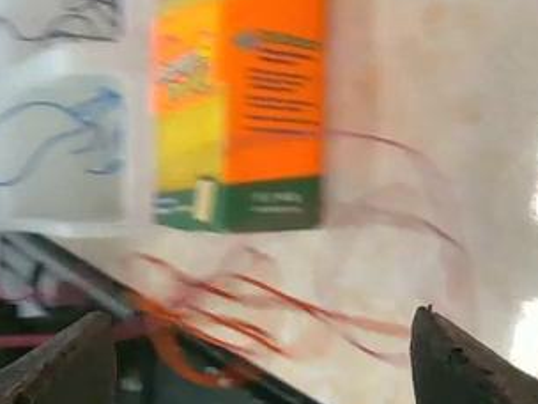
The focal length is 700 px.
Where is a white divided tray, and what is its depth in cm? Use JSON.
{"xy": [59, 149], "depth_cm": 58.6}
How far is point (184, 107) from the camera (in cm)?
36.3
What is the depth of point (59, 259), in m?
0.697
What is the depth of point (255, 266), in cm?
43.5
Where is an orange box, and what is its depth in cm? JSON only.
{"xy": [239, 39], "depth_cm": 33.7}
